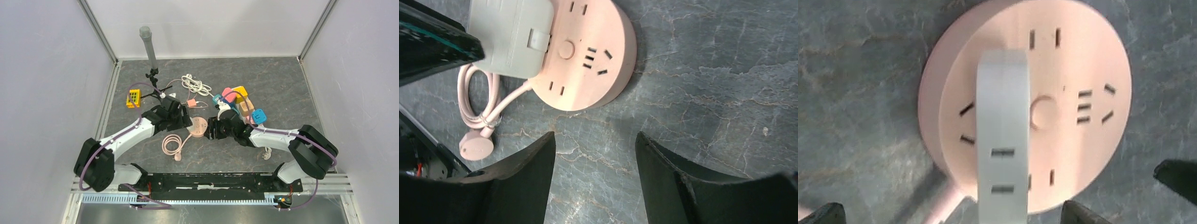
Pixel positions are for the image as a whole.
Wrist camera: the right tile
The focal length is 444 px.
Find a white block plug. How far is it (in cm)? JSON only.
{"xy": [1002, 146], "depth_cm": 13.8}
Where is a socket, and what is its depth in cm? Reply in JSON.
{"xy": [1059, 45], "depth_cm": 19.1}
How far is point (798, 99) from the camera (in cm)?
18.7
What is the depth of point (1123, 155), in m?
0.267
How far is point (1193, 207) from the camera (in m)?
0.308
